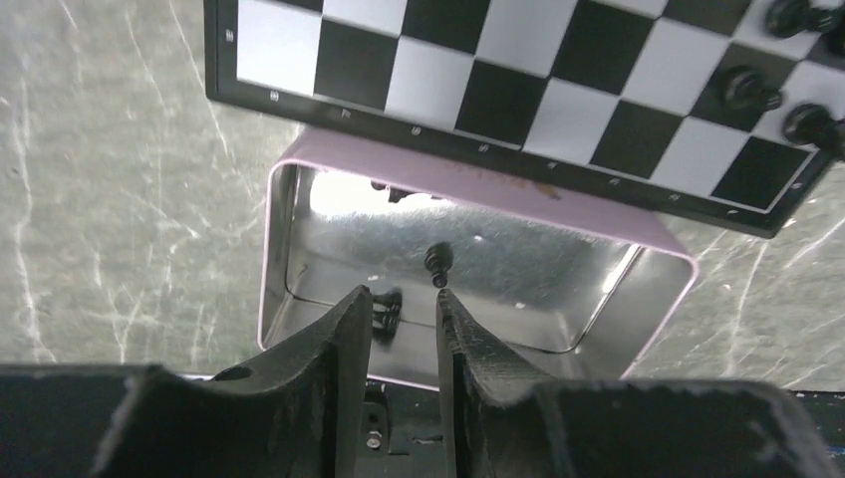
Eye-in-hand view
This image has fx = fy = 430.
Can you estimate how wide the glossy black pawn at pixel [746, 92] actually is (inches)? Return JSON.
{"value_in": 0.8}
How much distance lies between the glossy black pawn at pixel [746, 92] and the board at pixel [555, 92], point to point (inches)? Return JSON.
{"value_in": 3.1}
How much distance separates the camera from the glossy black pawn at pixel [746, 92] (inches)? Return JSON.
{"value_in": 6.9}
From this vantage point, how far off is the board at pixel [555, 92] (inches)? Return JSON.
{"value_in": 7.2}
